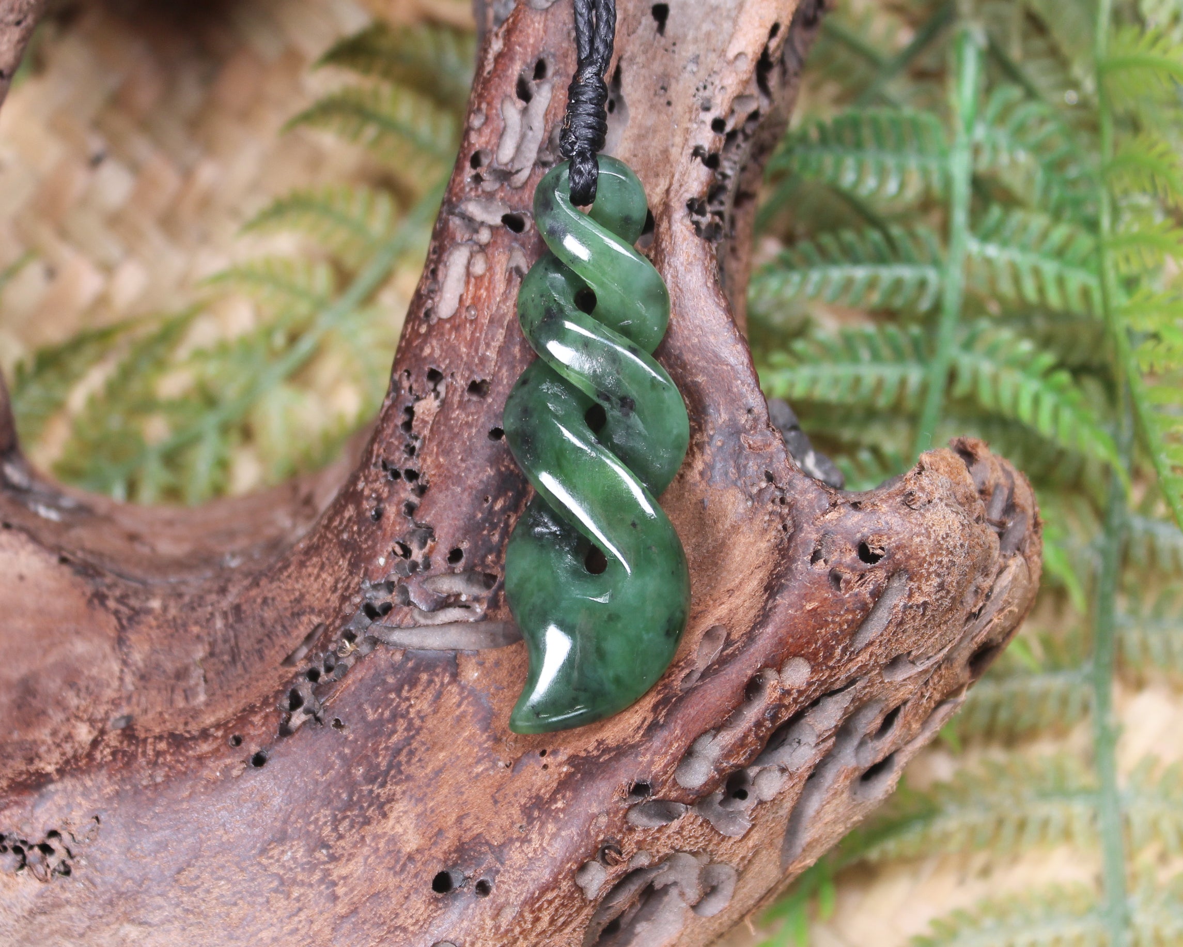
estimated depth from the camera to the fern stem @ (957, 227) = 0.195 m
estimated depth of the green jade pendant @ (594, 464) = 0.146 m
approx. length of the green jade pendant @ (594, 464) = 0.052 m
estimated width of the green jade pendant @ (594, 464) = 0.015 m
